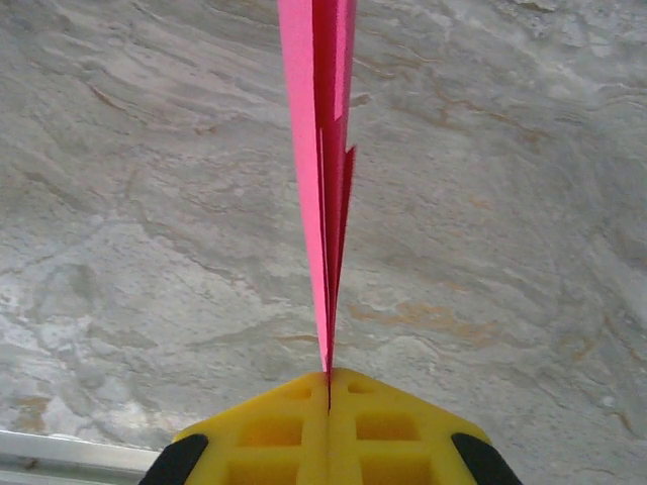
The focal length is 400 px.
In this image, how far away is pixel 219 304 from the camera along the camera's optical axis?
0.206 meters

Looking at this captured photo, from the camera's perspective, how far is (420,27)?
8.92 inches

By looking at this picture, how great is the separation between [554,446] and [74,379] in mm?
247

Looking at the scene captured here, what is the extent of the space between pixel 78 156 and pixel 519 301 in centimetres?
25.1

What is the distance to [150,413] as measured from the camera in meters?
0.198

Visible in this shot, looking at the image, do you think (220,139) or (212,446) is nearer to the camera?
(212,446)

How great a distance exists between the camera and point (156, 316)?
8.05 inches

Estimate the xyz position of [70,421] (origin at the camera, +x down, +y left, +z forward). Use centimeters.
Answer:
(9.0, 12.8, 19.7)

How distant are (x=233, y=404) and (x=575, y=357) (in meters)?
0.179

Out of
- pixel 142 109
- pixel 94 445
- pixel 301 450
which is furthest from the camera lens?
pixel 142 109

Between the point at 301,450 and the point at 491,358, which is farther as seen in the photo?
the point at 491,358

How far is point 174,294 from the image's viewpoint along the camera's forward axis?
0.676 feet

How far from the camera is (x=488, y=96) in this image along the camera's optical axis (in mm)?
222

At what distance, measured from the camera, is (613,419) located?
200mm

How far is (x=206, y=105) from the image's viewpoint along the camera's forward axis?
8.64 inches

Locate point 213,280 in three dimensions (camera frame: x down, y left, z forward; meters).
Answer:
(0.020, 0.058, 0.207)
